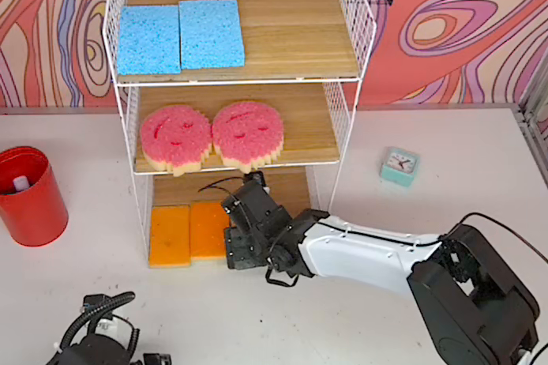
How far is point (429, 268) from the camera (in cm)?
54.8
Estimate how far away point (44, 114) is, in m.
1.27
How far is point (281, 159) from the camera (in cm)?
82.3
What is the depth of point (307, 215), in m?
0.75
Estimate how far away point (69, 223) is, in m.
1.05
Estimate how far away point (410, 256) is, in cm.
58.2
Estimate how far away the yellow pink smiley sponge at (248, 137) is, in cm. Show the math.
Real span ≈ 10.0 cm
Endpoints: (212, 137), (284, 137)
Apparent span = 284 - 212 = 72 px
Focal length ≈ 580 px
Depth = focal length * real span / apparent span = 580 * 10.0 / 72 = 80.6 cm
